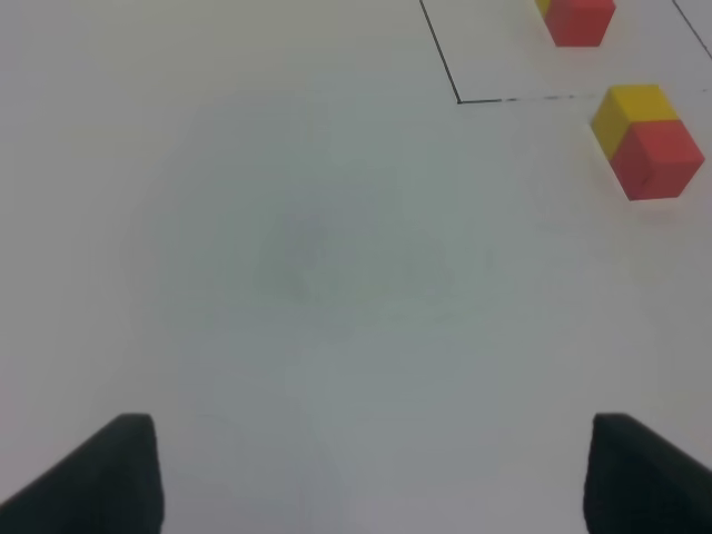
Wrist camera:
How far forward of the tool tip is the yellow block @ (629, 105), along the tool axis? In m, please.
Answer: roughly 0.395 metres
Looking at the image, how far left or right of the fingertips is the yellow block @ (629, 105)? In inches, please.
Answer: 7.5 inches to the right
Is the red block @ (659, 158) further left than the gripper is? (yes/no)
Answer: no
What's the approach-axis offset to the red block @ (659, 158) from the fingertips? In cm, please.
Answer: roughly 35.0 centimetres
